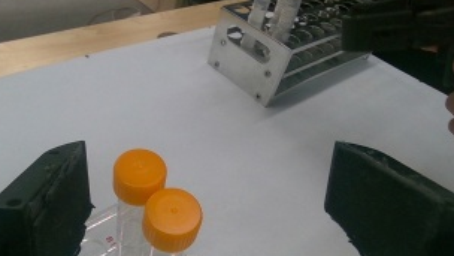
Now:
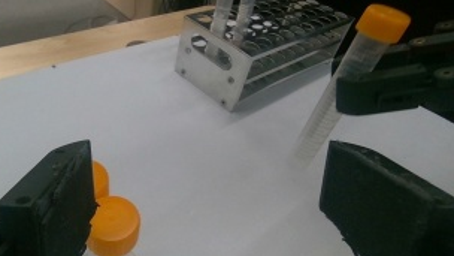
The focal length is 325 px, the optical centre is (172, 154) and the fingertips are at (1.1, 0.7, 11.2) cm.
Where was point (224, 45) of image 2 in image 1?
[263, 37]
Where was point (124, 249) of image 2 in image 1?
[184, 243]
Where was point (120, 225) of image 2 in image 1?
[182, 217]
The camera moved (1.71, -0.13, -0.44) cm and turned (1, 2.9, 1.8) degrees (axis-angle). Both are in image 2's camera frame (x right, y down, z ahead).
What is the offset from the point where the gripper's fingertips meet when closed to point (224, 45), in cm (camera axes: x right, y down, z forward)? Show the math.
Match in image 1: (263, 37)
Lens distortion: small
Without the rotation = (263, 37) rotated by (-1, -2.9, -1.8) degrees = (241, 42)
Disparity in x = 241 − 224 = 17 px
Pixels from centre = 241 − 172 = 69 px
Depth = (focal length × move right − pixels from centre × move ahead) / disparity = (325 × 1.71 − 69 × (-0.44)) / 17 = (555.75 − (-30.36)) / 17 = 586.11 / 17 = 34.5 cm
Right of the camera = (x − centre x) × depth / focal length = (224 − 172) × 34.5 / 325 = 5.5 cm
Down from the camera = (y − centre y) × depth / focal length = (45 − 154) × 34.5 / 325 = -11.6 cm
Offset = (right, down, depth) − fingertips = (5.5, -11.6, 34.5) − (1.1, 0.7, 11.2) = (4.4, -12.3, 23.3) cm
Would the fingertips close on that exact spot? no
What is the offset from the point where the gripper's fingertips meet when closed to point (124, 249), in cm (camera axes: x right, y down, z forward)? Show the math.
Match in image 1: (184, 243)
Lens distortion: small
Without the rotation = (184, 243) rotated by (-1, -2.9, -1.8) degrees = (170, 249)
Disparity in x = 170 − 124 = 46 px
Pixels from centre = 170 − 172 = -2 px
Depth = (focal length × move right − pixels from centre × move ahead) / disparity = (325 × 1.71 − (-2) × (-0.44)) / 46 = (555.75 − 0.88) / 46 = 554.87 / 46 = 12.1 cm
Right of the camera = (x − centre x) × depth / focal length = (124 − 172) × 12.1 / 325 = -1.8 cm
Down from the camera = (y − centre y) × depth / focal length = (249 − 154) × 12.1 / 325 = 3.5 cm
Offset = (right, down, depth) − fingertips = (-1.8, 3.5, 12.1) − (1.1, 0.7, 11.2) = (-2.9, 2.8, 0.9) cm
Would the fingertips close on that exact spot? no
